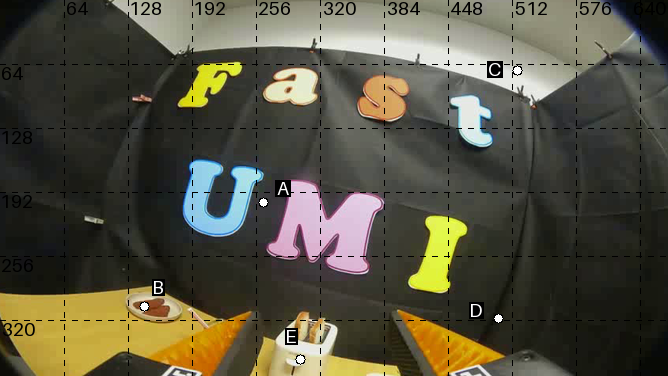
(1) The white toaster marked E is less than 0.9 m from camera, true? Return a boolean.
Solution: True
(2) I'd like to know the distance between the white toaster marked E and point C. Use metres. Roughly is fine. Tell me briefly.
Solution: Approximately 1.66 m.
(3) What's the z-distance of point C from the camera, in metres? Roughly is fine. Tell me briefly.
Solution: That's 0.98 m.
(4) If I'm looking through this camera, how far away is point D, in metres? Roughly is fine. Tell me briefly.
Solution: I'd say 0.68 m.
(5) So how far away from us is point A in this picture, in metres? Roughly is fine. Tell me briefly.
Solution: 0.88 m from the camera.
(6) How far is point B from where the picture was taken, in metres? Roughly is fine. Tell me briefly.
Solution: The depth is 0.61 m.
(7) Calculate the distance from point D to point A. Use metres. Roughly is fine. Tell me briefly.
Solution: Estimated: 0.99 m.
